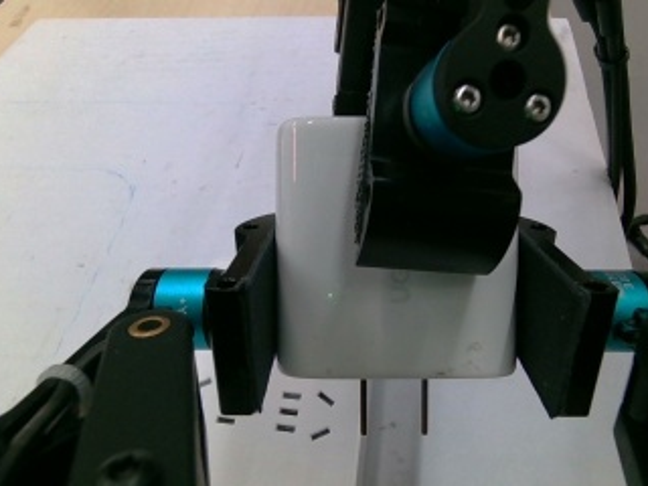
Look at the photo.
<question>Say the depth of the white USB charger at 327,304. A rough figure will do.</question>
<answer>~0.09 metres</answer>
<question>What's the range from the camera to the strip at 391,456? A rough figure will do.</question>
<answer>~0.19 metres</answer>
<question>Is the surface at 227,387 less than 0.04 metres out from the lens? (yes/no)</question>
<answer>No</answer>
<question>Length of the straight line joining the white USB charger at 327,304 and the strip at 391,456? A rough figure will do.</question>
<answer>~0.13 metres</answer>
